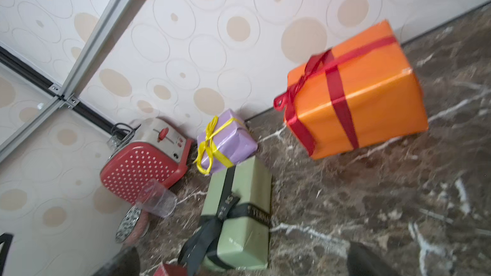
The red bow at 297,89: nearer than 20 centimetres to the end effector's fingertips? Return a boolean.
false

